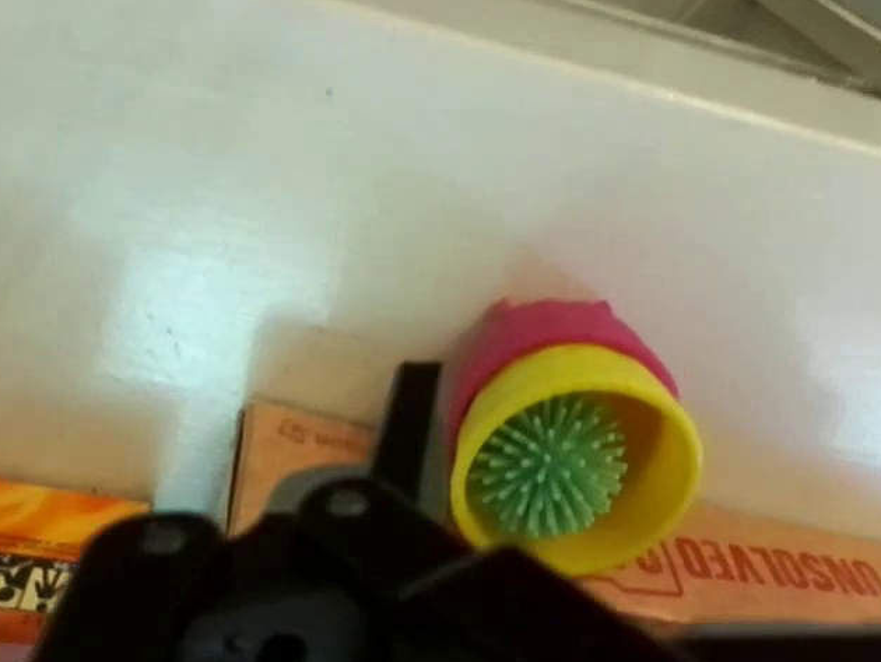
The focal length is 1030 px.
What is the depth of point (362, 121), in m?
0.244
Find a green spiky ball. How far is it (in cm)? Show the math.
Pixel: (548, 466)
Opposite edges: (492, 522), (612, 419)
Apparent size = √((612 - 492)² + (522 - 419)²) = 158 px
Actual size ≈ 4.0 cm
Distance from the camera = focal length · actual size / apparent size = 1030 · 4.0 / 158 = 26.1 cm
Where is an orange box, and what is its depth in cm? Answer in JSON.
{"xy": [747, 567], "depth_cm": 29.6}
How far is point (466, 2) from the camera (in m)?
0.255
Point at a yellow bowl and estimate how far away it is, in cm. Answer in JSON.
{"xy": [592, 371], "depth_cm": 23.1}
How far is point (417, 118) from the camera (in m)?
0.245
